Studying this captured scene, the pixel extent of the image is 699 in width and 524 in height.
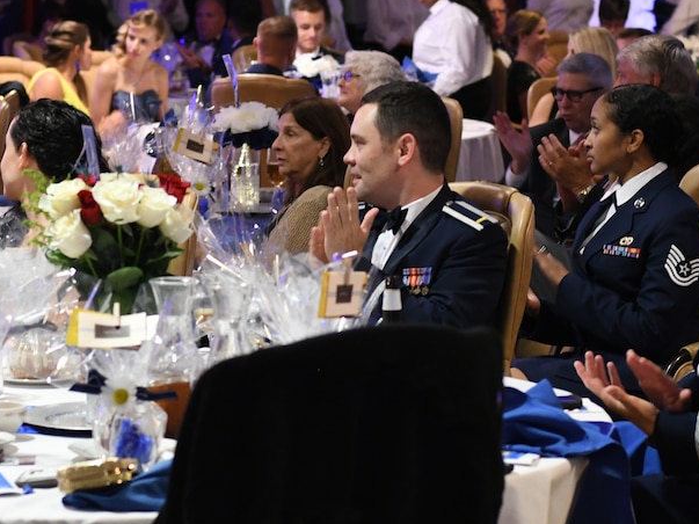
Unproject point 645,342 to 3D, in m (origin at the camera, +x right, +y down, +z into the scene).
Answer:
(0.73, 0.20, 4.02)

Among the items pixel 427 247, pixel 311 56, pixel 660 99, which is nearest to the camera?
pixel 427 247

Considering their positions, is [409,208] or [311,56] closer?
[409,208]

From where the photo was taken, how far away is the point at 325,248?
11.3 feet

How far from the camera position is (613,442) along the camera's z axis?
2.88 metres

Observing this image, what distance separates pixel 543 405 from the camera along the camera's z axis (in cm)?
293

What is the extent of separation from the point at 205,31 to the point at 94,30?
3.78 ft

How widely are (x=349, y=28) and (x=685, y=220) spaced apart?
32.5ft

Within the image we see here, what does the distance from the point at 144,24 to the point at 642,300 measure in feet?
14.5

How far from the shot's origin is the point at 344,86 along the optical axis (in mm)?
6809

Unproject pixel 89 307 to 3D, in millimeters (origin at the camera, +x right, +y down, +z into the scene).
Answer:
(-475, 84, 2932)

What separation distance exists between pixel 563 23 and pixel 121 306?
10964 millimetres

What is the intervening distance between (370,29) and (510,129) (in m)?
7.24

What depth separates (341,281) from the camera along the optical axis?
9.11ft

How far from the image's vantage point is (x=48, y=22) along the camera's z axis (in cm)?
1205

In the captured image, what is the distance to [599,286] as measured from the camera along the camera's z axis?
4164mm

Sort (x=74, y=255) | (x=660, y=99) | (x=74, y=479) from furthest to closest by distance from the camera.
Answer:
(x=660, y=99)
(x=74, y=255)
(x=74, y=479)

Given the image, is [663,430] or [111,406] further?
[663,430]

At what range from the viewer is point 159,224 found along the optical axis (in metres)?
2.96

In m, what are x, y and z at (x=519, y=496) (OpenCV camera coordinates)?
(0.27, 0.38, 2.63)

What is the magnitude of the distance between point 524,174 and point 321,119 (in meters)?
1.79

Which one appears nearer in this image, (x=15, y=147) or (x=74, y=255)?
(x=74, y=255)

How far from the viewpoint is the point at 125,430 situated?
8.53 ft
